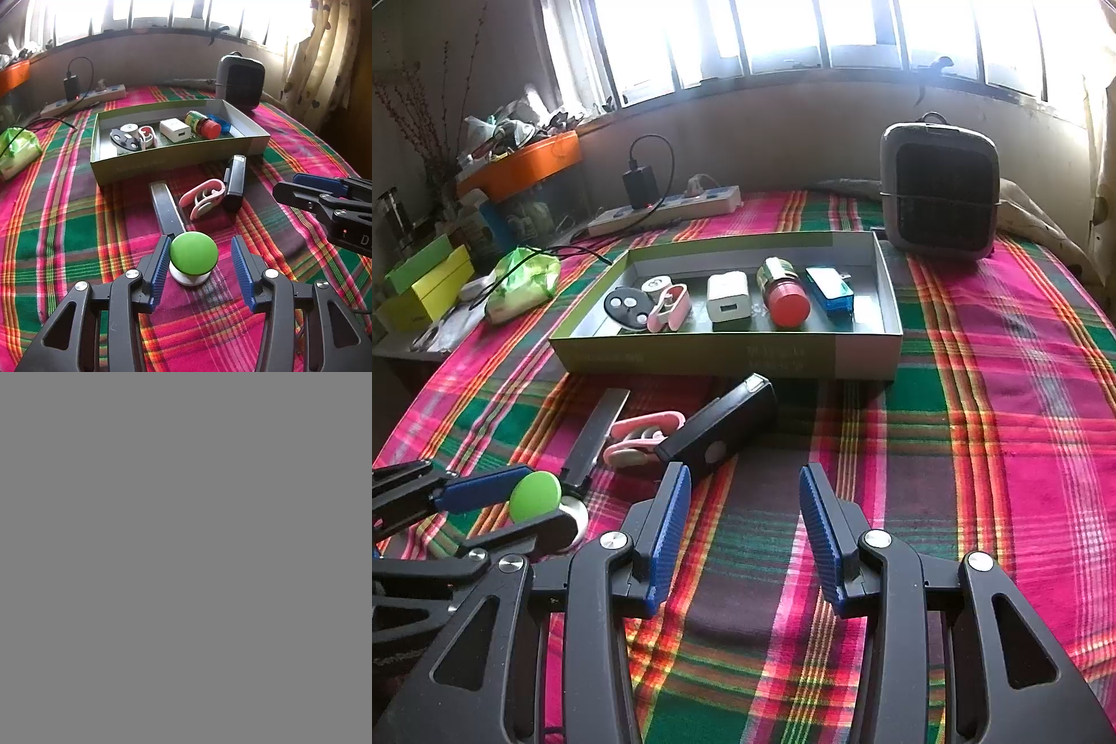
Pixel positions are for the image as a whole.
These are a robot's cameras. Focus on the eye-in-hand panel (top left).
Point (68, 260) lies at roughly 124 millimetres from the camera.
In this image, point (295, 148) is behind point (283, 186) by roughly 158 millimetres.
Point (295, 195) and the plaid cloth at (57, 229) are 221 millimetres apart.
Looking at the plaid cloth at (57, 229) and point (152, 343), what sits nearer the lens is point (152, 343).
The estimated depth of point (311, 99) from the camera is 655 millimetres.
